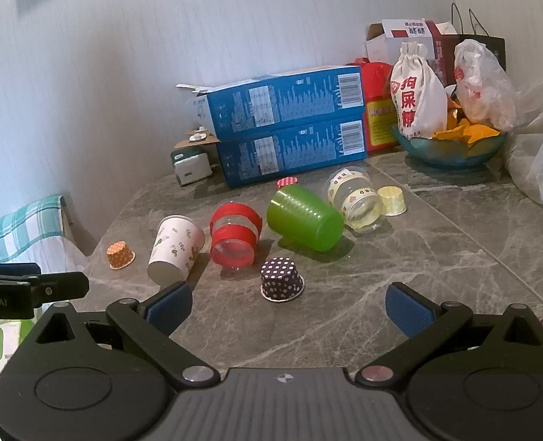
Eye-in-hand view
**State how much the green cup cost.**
Can't tell from the photo.

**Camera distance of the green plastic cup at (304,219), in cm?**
32.9 centimeters

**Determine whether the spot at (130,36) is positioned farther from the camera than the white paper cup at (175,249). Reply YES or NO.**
YES

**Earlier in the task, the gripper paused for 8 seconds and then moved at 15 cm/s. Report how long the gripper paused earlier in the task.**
8 seconds

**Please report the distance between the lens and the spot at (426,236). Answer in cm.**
30.6 centimeters

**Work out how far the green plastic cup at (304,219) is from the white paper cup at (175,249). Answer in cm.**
17.3 centimeters

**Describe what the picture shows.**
A black gripper is in front of a grey speckled table with several colourful cup-like objects, stacked blue boxes and a bowl with plastic bags.

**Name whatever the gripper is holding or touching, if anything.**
Nothing; the gripper is empty.

